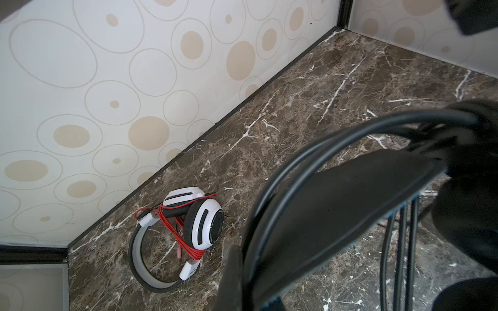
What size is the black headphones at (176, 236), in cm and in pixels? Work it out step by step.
Real size ~ 24.1 cm
Opposite edges: (131, 271), (219, 204)
Size in the image = sqrt((219 - 131)**2 + (271 - 204)**2) = 111 px
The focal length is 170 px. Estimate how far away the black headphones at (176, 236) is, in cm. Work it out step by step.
Distance = focal length * real size / size in the image = 170 * 24.1 / 111 = 36.9 cm
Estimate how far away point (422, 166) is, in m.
0.072
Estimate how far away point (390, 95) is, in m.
0.449
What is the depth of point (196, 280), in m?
0.382
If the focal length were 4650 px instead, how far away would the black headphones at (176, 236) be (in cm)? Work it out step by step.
Distance = focal length * real size / size in the image = 4650 * 24.1 / 111 = 1009.6 cm
